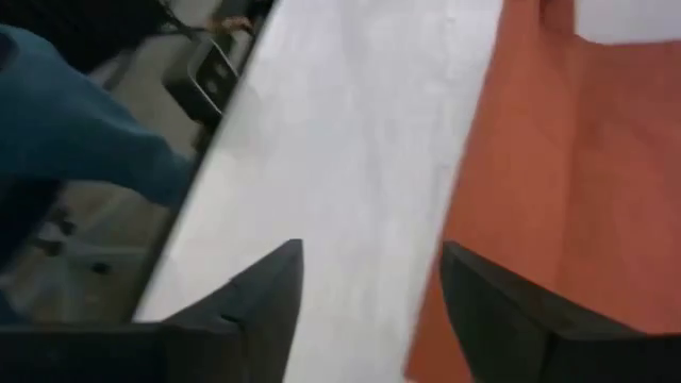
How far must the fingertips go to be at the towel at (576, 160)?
From the end effector fingertips to the towel at (576, 160) it is 148 mm.
